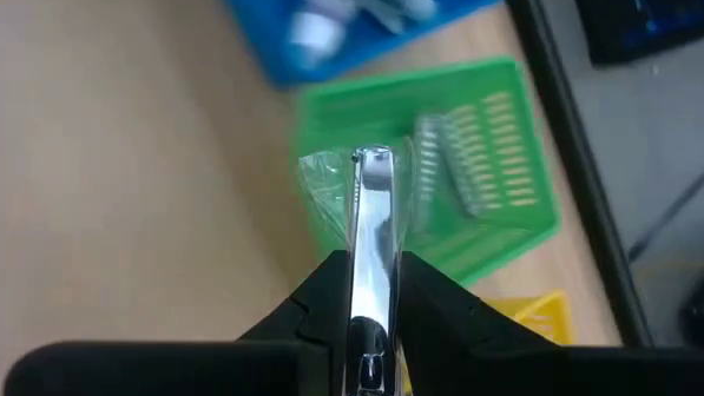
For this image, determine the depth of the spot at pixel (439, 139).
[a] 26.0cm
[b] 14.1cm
[a] 26.0cm
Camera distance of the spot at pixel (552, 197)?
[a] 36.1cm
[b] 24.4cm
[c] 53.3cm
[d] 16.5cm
[b] 24.4cm
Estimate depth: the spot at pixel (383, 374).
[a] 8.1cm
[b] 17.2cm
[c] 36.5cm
[a] 8.1cm
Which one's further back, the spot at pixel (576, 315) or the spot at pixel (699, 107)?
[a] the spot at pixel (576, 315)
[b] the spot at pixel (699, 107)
[b] the spot at pixel (699, 107)
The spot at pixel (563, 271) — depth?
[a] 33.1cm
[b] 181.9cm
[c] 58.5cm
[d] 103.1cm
[a] 33.1cm
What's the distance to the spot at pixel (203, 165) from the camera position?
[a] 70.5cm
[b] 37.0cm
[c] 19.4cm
[c] 19.4cm
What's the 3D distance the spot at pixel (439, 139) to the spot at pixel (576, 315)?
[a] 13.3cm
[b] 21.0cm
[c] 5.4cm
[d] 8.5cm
[b] 21.0cm
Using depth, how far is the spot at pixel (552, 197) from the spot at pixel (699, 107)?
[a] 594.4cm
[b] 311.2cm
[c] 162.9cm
[b] 311.2cm
